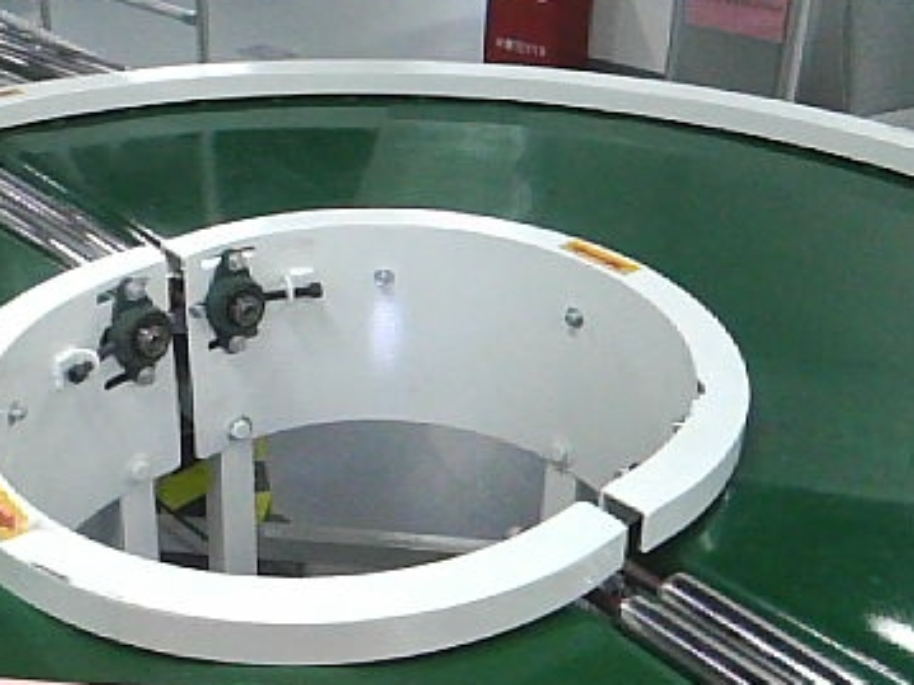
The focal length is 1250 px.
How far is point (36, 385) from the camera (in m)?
1.056
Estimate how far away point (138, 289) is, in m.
1.137
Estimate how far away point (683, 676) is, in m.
0.749
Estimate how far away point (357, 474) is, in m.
2.297
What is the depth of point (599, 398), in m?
1.179
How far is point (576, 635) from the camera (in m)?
0.770
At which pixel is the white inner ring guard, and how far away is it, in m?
(581, 357), 1.189 m
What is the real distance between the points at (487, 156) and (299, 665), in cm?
93.3
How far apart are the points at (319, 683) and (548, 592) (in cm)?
14.9
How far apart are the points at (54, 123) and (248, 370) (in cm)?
54.2
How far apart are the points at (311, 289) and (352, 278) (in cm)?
4.2
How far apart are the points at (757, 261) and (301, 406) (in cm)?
48.8
